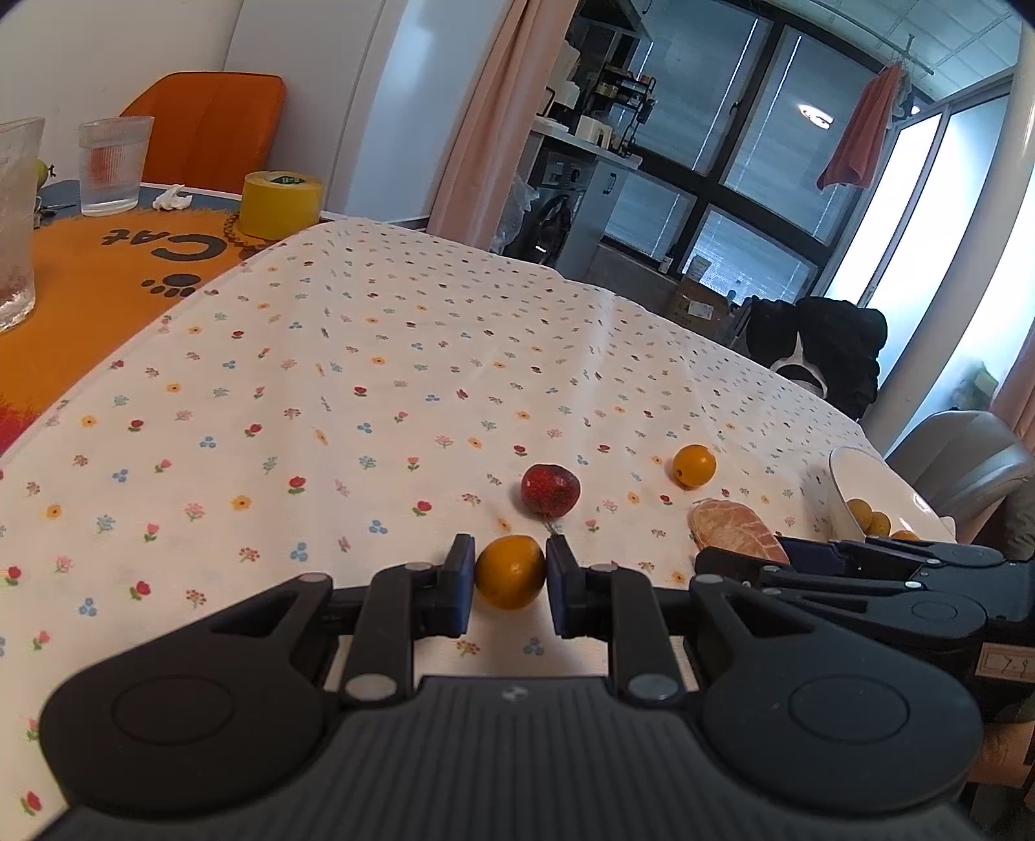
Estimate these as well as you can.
<question>For a robot that picked up the white plate near (860, 477), which way would it carry it to reach the dark red fruit near (551, 489), left or right in the frame?</question>
<answer>Left</answer>
<question>For the orange fruit near (512, 565) to end up at the white plate near (860, 477), does it shift right or left?</question>
<answer>Right</answer>
<question>In the robot's view, is the dark red fruit near (551, 489) wider than 0.01 metres? Answer yes or no.</question>
<answer>Yes</answer>
<question>Relative to the dark red fruit near (551, 489), is the orange fruit near (512, 565) closer to or farther from the camera?</question>
<answer>Closer</answer>
<question>From the camera's point of view, does the white plate near (860, 477) need to move closer or farther to get to the dark red fruit near (551, 489)?</question>
<answer>Closer</answer>
